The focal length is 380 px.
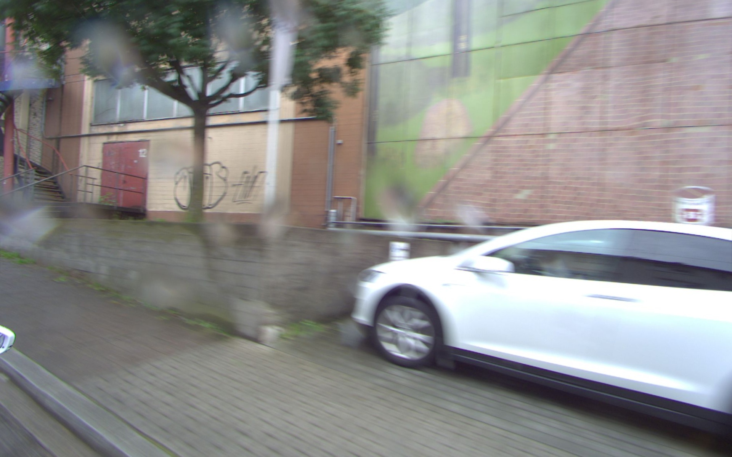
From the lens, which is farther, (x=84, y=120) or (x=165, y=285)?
(x=84, y=120)

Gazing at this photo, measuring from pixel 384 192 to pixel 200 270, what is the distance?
7175mm

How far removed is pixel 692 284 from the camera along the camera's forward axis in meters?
2.81

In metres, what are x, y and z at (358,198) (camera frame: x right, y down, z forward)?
(-0.27, -1.15, 11.21)

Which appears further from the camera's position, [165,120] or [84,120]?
[84,120]

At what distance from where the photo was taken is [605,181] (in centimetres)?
921

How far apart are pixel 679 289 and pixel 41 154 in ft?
71.7

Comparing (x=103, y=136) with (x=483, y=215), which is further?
(x=103, y=136)

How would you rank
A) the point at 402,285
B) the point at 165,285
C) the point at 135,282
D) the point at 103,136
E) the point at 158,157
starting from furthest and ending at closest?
the point at 103,136 > the point at 158,157 > the point at 135,282 > the point at 165,285 > the point at 402,285

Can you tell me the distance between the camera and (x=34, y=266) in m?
7.72

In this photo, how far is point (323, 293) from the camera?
5076 millimetres

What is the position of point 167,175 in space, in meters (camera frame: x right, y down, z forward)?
(-7.36, -2.25, 13.86)

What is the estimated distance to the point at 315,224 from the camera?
11690mm

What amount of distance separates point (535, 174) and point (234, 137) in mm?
9598

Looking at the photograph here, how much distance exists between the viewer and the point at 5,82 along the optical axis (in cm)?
1395

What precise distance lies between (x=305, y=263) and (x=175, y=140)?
11654 millimetres

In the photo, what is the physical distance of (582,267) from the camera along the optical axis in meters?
3.11

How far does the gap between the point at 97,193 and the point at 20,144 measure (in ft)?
13.9

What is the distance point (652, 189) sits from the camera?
29.1ft

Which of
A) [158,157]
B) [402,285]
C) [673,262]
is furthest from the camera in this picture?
[158,157]

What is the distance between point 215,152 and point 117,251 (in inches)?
313

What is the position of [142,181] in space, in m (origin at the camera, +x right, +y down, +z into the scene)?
(-8.52, -2.10, 14.22)

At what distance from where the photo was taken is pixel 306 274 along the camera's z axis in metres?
4.77
